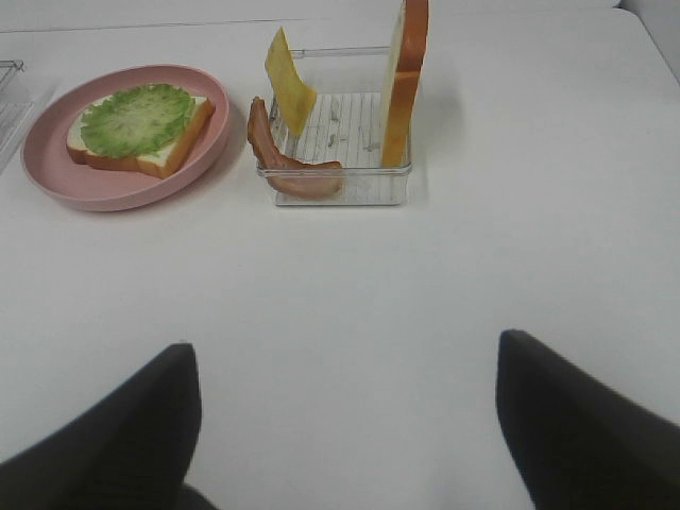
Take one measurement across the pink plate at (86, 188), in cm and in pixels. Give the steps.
True size: about 19.6 cm
Edge pixels: (27, 172), (228, 105)
Apparent size = sqrt((228 - 27)^2 + (172 - 105)^2) = 212 px
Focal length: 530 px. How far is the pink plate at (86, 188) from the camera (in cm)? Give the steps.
Depth = focal length * true size / apparent size = 530 * 19.6 / 212 = 49.0 cm
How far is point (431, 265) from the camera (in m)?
0.428
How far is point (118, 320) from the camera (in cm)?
41.5
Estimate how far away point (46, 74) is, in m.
0.637
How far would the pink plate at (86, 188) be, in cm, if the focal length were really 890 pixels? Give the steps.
Depth = focal length * true size / apparent size = 890 * 19.6 / 212 = 82.3 cm
